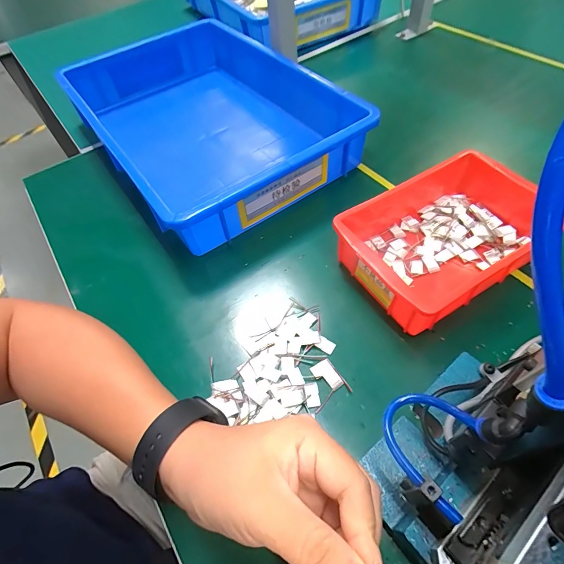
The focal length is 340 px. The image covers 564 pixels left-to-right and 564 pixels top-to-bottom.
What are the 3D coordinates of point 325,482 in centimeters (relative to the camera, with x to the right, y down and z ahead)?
(2.4, 10.8, 18.5)

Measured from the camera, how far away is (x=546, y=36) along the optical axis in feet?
2.870

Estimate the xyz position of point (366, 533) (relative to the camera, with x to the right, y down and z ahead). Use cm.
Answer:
(4.1, 12.2, 16.7)

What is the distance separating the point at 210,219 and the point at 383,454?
261 mm

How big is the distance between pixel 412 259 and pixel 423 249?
0.019 m

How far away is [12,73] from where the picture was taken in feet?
2.752

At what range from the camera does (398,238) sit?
0.386 m

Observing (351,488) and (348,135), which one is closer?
(351,488)

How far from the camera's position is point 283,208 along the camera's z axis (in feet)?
1.410

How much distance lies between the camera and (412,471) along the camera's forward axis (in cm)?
20.2

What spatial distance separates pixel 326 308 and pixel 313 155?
0.171m

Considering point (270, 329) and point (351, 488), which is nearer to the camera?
point (351, 488)

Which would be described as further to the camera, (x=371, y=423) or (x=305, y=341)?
(x=305, y=341)

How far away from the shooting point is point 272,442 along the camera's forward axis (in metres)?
0.196

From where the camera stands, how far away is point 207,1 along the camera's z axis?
0.842m

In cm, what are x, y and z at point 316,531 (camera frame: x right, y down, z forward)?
(1.6, 11.7, 16.1)

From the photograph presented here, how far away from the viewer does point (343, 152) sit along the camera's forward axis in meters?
0.418

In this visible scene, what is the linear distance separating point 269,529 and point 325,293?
229 mm

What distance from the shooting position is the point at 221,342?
336 millimetres

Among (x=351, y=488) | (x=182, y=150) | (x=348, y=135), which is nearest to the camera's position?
(x=351, y=488)

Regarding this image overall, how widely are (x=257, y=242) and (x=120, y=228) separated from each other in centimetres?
17.2

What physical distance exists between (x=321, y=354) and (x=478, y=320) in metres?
0.154

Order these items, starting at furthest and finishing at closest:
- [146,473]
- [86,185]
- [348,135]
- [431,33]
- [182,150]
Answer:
[431,33] → [182,150] → [86,185] → [348,135] → [146,473]
